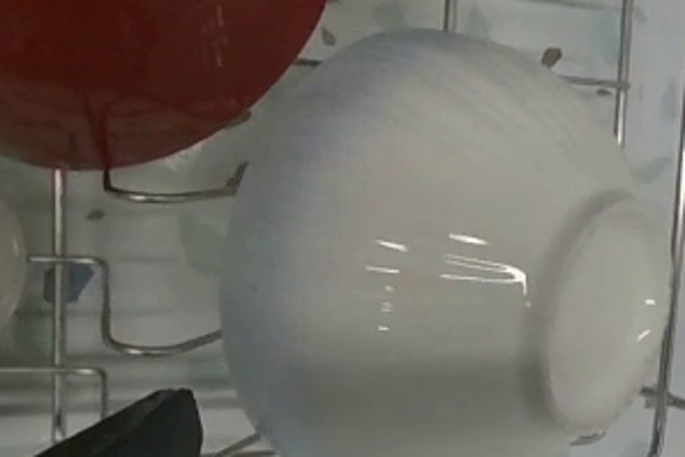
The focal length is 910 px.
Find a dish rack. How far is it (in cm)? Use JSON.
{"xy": [70, 375], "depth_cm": 27.0}
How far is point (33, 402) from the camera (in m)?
0.267
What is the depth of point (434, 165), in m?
0.182
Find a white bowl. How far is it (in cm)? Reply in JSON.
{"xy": [448, 278], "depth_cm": 18.0}
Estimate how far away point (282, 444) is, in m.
0.204
